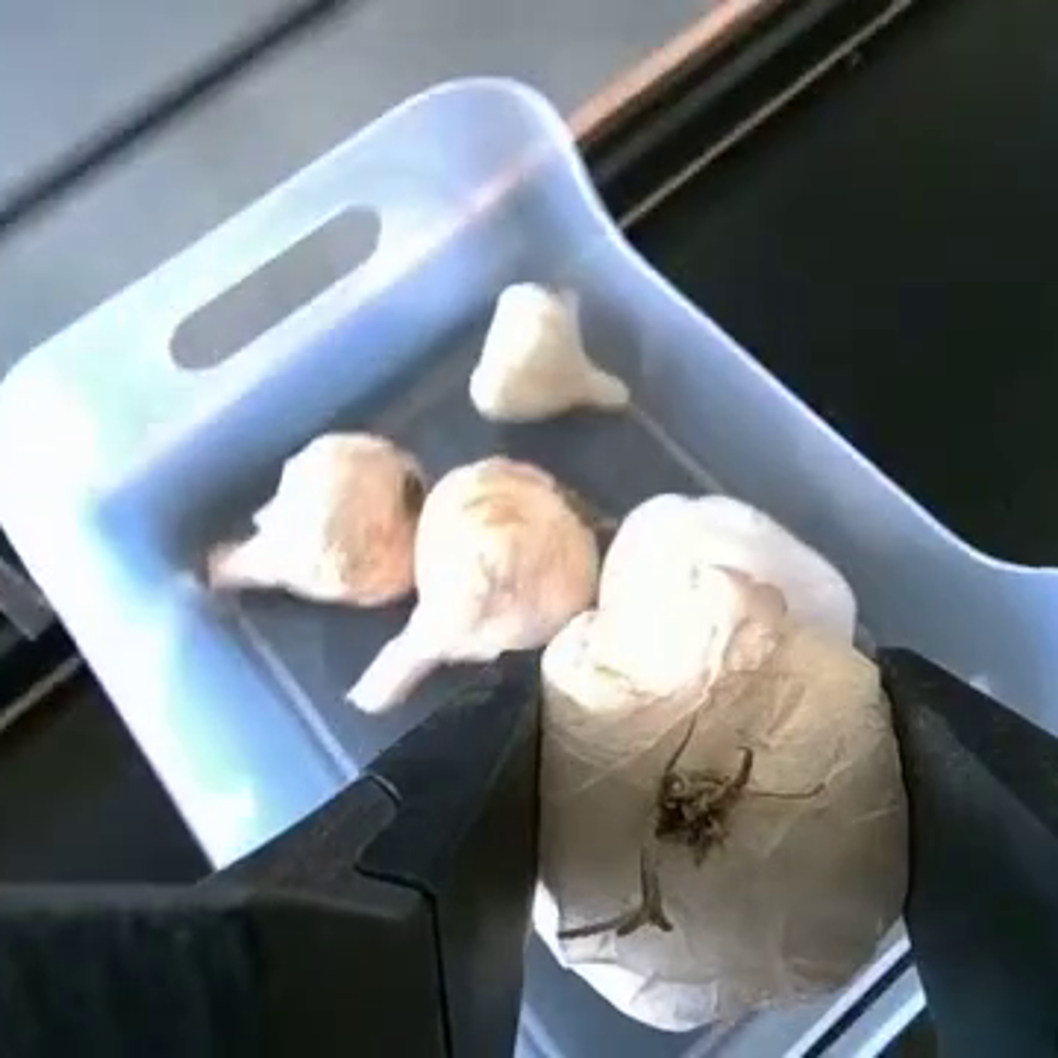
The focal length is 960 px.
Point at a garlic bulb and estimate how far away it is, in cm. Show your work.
Position in the image: (327, 553)
Edges: (308, 596), (327, 436)
Size in pixels = √((327 - 308)² + (596 - 436)²) = 161 px
Real size ≈ 3.8 cm
Depth = focal length × real size / size in pixels = 960 × 3.8 / 161 = 22.7 cm
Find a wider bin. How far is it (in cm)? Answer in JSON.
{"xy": [136, 445], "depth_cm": 23.0}
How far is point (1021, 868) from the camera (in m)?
0.070
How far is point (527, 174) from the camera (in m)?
0.224
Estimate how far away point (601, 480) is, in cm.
25.7
